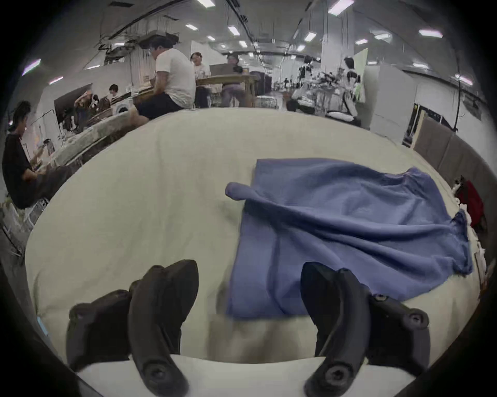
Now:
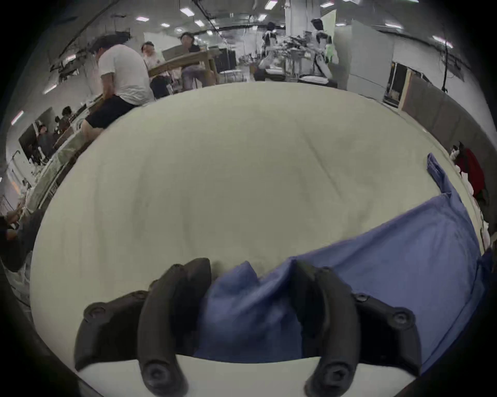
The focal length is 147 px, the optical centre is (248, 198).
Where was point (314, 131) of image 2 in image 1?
[326, 153]
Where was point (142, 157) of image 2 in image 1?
[208, 144]
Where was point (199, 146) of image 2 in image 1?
[253, 147]
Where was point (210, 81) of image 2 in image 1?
[247, 103]
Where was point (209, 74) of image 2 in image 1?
[248, 96]
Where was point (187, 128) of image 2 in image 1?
[242, 135]
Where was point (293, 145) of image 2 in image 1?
[311, 157]
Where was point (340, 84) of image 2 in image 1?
[363, 123]
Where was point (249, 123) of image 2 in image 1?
[284, 141]
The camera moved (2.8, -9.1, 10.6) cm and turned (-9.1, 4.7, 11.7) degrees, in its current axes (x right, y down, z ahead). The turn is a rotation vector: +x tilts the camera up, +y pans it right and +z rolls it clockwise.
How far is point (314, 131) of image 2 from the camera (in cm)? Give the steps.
Match in image 1: (326, 153)
Lens distortion: too large to triangulate
Estimated depth ≈ 21.7 cm
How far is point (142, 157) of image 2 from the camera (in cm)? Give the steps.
Match in image 1: (208, 144)
Lens distortion: too large to triangulate
Estimated depth ≈ 21.1 cm
